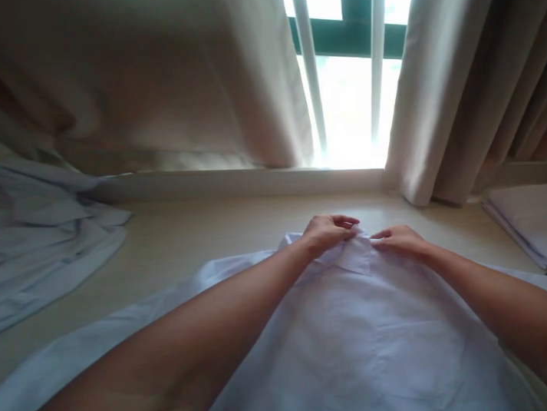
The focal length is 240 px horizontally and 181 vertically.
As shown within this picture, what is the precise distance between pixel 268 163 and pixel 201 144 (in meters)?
0.161

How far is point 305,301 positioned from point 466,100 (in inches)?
20.08

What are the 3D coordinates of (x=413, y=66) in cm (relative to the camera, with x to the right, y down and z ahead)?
(22.1, -31.7, 37.7)

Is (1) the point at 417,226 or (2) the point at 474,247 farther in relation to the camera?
(1) the point at 417,226

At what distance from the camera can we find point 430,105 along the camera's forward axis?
36.8cm

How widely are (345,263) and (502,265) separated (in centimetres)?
31.8

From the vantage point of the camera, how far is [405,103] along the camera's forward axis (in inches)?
16.58

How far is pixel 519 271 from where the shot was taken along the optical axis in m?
0.302

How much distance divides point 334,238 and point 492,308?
24.8 centimetres

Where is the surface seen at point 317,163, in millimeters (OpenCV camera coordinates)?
(115, -159, 713)

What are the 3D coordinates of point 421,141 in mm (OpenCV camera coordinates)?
(271, -175, 424)

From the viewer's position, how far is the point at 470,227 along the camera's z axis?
17.63 inches

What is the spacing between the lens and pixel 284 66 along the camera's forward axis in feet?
1.639

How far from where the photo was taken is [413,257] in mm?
319

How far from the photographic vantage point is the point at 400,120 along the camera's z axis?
0.449 meters

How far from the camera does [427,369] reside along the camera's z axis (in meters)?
0.250

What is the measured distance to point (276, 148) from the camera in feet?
1.986

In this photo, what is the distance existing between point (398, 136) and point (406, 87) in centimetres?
11.5

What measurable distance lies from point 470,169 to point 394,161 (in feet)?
0.566
